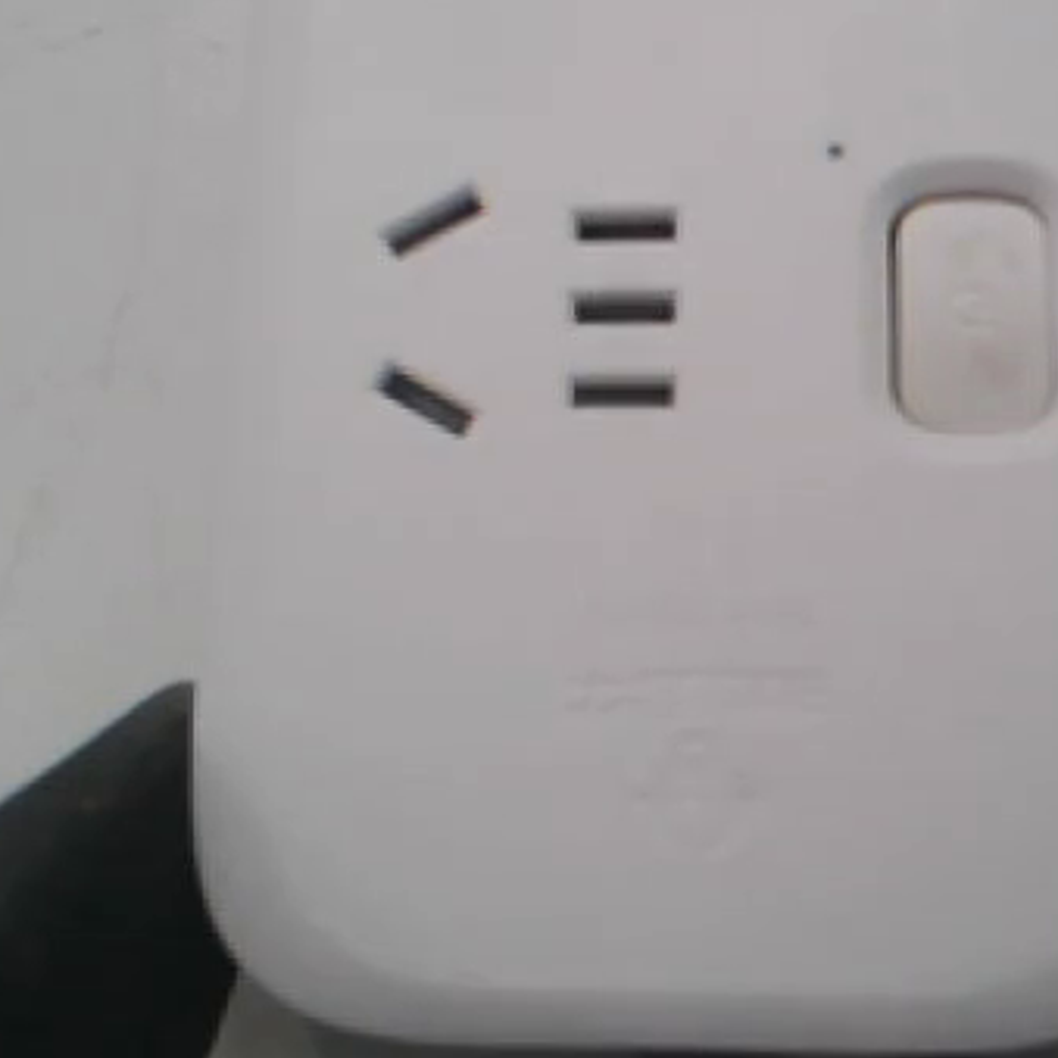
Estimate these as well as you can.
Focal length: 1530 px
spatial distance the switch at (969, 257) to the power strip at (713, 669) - 3 cm
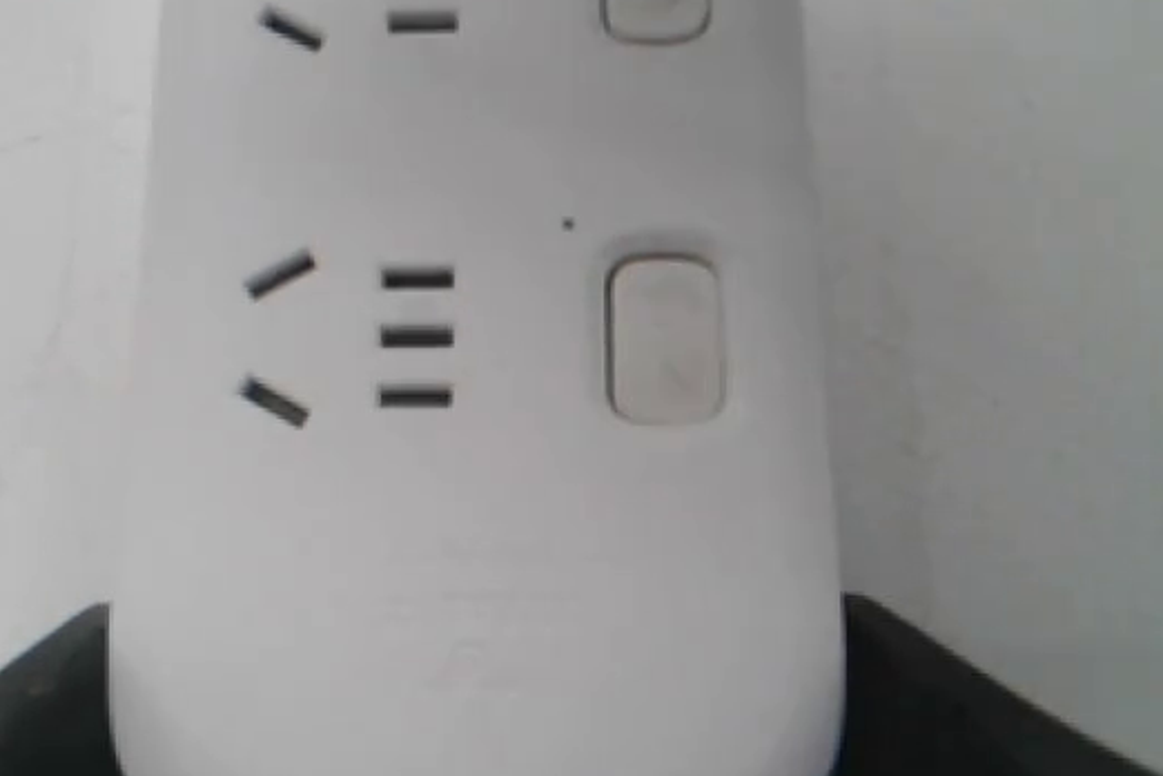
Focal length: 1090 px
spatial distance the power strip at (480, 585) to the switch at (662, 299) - 3 cm
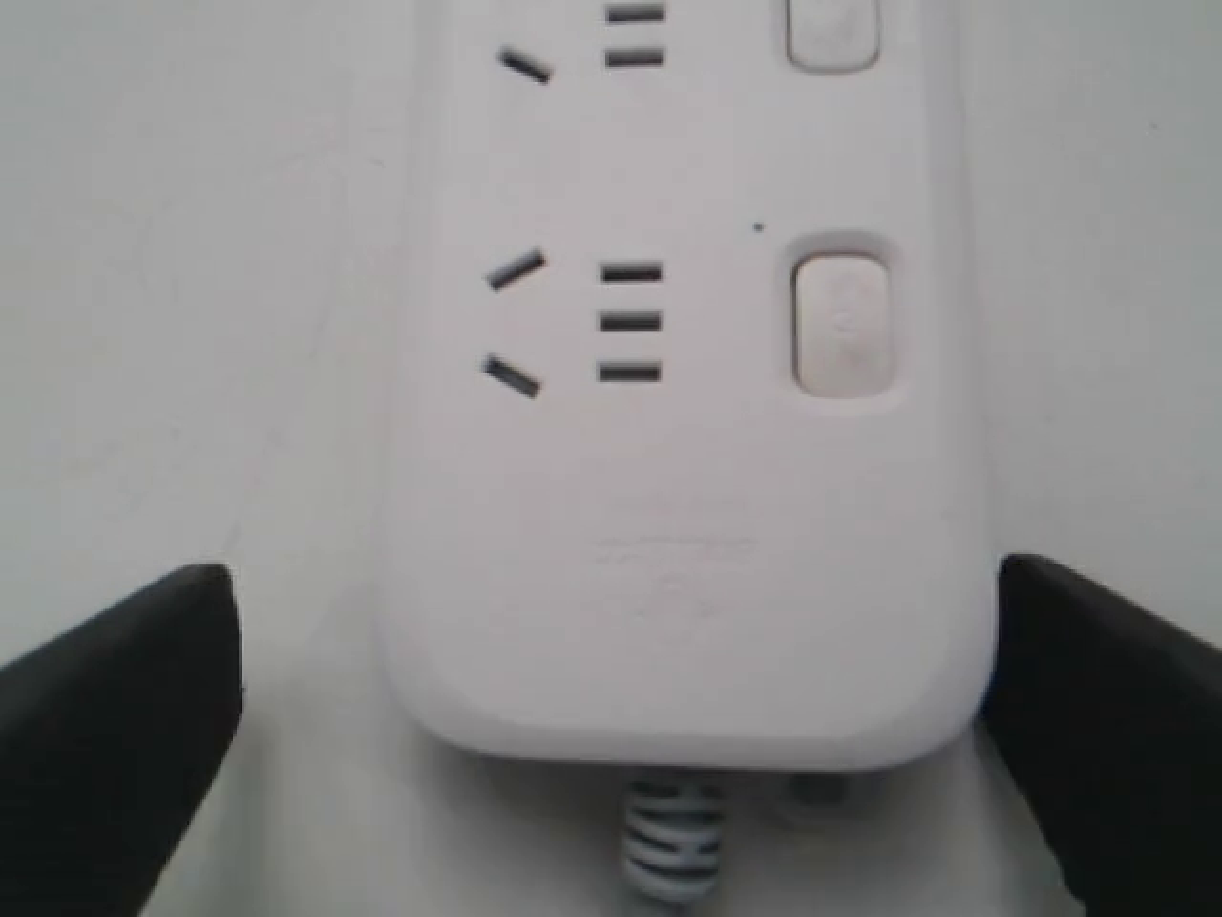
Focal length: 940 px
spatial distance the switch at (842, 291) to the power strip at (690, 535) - 3 cm
